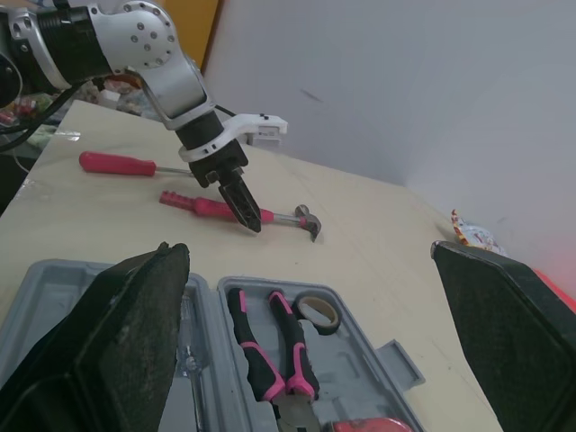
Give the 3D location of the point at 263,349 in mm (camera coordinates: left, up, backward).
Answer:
(17, -98, -254)

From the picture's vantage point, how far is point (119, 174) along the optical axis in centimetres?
43.1

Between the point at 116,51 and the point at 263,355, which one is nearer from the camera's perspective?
the point at 263,355

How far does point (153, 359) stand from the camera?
0.071 m

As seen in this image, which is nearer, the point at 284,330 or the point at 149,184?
the point at 284,330

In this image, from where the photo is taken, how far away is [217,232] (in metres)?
0.394

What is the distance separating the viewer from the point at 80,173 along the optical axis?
15.78 inches

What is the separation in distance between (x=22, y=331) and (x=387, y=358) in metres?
0.248

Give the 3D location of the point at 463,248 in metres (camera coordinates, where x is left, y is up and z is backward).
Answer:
(-0.044, -0.009, -0.088)

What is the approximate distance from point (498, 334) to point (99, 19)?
1.130 ft

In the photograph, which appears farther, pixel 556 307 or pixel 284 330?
pixel 284 330

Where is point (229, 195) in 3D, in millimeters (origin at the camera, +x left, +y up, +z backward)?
(62, 20, -390)

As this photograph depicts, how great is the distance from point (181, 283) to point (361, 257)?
0.408m

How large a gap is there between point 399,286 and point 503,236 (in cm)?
40.6

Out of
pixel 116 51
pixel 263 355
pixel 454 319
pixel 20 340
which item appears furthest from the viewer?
pixel 116 51

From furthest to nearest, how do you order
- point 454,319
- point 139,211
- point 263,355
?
1. point 139,211
2. point 263,355
3. point 454,319

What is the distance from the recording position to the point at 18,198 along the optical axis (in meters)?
0.322

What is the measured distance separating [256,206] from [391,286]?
0.639ft

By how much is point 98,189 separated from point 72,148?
0.109m

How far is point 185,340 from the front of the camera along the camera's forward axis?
237mm

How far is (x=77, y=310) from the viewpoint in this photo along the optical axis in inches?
2.37

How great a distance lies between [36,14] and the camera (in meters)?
0.279

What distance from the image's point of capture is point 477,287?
0.078 meters
